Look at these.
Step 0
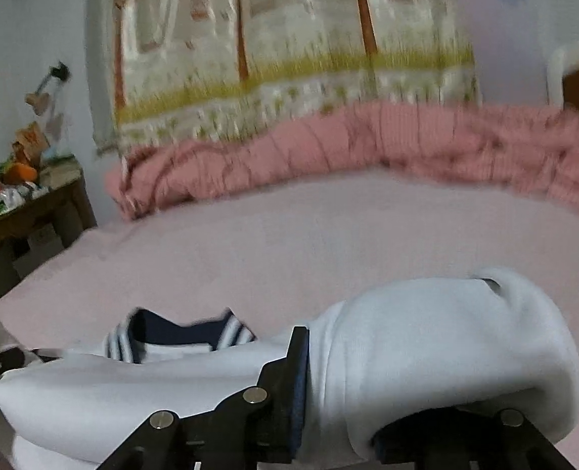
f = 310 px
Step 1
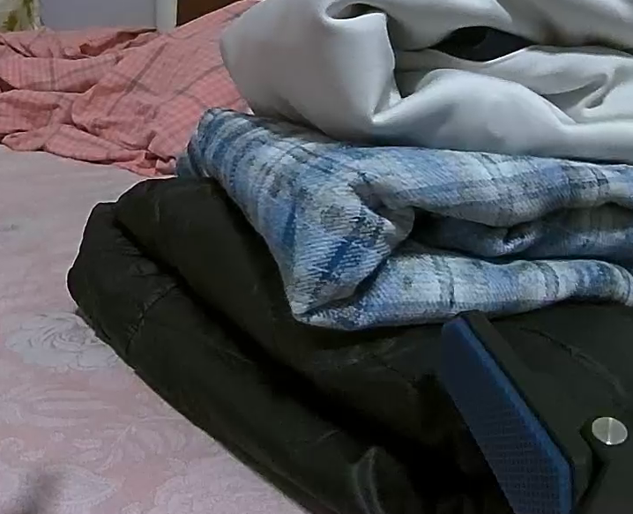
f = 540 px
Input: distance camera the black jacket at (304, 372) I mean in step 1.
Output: 16.7 centimetres from the camera.
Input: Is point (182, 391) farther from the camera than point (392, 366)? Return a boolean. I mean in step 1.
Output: true
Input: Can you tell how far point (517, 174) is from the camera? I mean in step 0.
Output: About 51.1 centimetres from the camera.
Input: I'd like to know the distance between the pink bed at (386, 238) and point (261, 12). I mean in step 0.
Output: Approximately 105.1 centimetres.
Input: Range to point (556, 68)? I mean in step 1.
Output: Roughly 16.8 centimetres.
